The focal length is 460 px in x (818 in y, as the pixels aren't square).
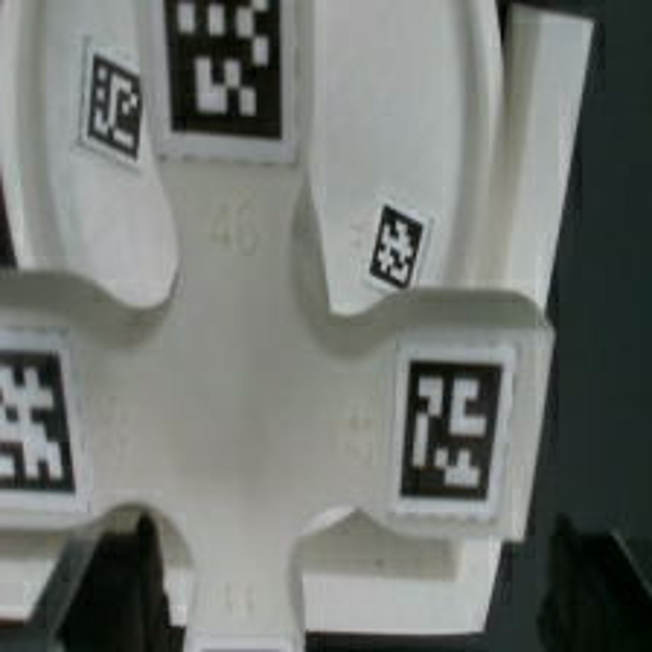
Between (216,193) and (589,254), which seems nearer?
(216,193)

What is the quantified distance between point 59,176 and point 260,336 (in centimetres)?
14.4

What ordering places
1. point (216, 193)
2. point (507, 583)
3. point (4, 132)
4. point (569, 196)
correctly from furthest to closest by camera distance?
point (507, 583), point (569, 196), point (4, 132), point (216, 193)

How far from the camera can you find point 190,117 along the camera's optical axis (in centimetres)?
8.4

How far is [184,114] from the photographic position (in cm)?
8.4

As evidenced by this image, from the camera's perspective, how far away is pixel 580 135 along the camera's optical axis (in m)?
0.214

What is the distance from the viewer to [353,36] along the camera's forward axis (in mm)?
193

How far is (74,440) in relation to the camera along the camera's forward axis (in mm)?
99

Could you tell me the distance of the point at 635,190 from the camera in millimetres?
223

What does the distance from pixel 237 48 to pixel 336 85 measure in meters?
0.121

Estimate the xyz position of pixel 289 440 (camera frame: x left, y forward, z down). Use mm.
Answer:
(9, 100, 15)

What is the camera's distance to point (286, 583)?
10.7cm

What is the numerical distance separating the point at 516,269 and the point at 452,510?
0.113m

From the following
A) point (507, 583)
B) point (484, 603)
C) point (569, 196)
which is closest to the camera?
point (569, 196)

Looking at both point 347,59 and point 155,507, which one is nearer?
point 155,507

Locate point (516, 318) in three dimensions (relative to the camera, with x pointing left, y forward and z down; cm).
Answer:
(-3.9, 9.7, 0.0)

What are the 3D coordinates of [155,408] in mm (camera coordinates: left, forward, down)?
(37, 98, 11)

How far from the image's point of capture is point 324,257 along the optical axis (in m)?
0.216

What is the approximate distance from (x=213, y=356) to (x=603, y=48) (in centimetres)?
19.6

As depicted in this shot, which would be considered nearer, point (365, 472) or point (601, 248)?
point (365, 472)

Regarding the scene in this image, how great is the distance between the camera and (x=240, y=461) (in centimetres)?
10.1

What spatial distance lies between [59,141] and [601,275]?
25.3 cm
